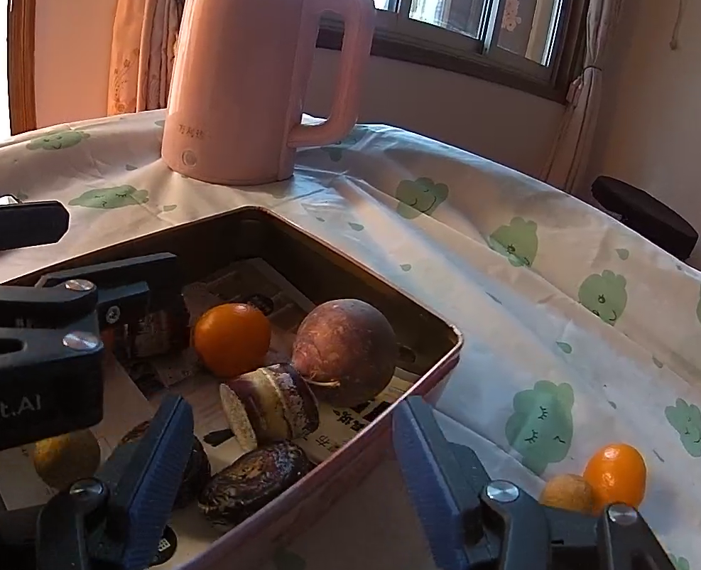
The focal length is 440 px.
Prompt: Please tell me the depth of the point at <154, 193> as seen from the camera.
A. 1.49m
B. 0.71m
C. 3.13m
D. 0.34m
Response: D.

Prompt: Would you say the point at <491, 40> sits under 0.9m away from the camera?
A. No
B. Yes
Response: A.

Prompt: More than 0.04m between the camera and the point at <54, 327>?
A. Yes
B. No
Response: A.

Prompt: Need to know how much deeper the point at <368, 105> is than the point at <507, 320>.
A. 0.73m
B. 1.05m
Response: B.

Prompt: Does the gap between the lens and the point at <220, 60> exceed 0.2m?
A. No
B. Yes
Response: B.

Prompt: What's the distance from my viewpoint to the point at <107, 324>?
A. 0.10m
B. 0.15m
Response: A.

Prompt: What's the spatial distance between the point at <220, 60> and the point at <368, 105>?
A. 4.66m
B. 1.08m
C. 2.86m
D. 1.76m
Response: B.

